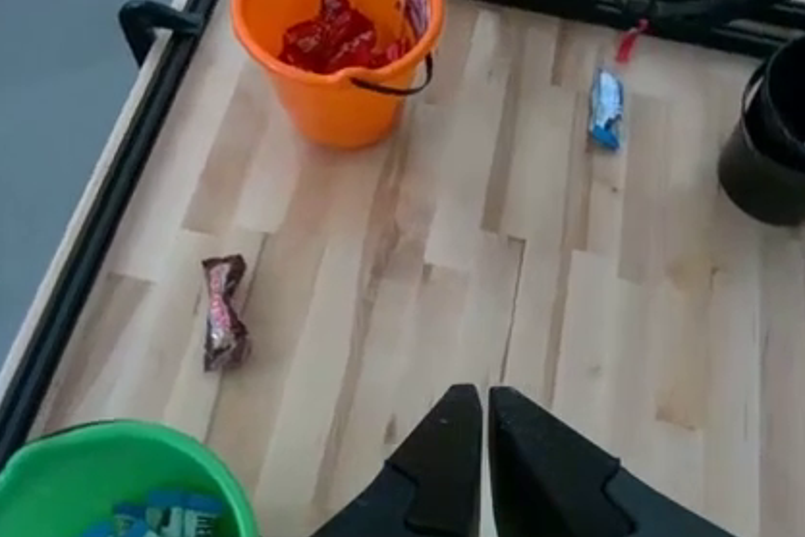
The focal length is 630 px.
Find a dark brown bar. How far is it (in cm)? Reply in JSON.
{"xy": [222, 311], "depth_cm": 50.1}
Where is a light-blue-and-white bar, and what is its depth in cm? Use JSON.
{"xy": [607, 105], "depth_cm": 61.7}
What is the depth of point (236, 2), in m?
0.481
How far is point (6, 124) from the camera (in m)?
1.533
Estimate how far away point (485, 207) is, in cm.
58.5
